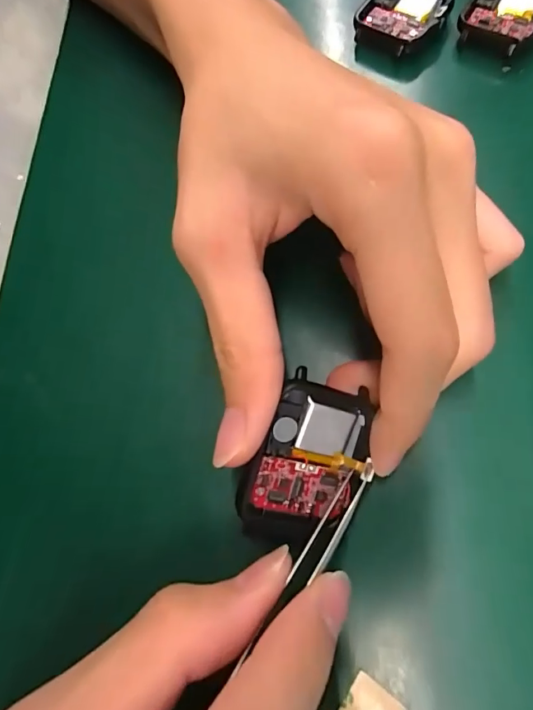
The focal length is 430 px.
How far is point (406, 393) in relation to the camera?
108 millimetres

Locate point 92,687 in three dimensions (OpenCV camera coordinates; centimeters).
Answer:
(-3.4, 6.9, 10.6)

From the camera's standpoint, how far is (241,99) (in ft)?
0.37

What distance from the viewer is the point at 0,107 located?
1.37 meters

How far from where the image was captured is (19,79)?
52.55 inches

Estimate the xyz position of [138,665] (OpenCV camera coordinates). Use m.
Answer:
(-0.025, 0.065, 0.106)

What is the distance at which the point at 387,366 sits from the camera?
0.11m

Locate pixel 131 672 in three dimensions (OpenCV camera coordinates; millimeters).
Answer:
(-26, 66, 106)

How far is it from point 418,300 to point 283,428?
0.06m

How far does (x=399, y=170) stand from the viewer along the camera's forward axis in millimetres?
84

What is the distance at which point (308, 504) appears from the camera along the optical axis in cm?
13.4

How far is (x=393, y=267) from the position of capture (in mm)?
92

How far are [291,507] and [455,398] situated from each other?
15.3 cm

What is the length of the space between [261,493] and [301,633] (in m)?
0.04

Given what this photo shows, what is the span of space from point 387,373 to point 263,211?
0.182 feet

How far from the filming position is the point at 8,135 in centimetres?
142.5
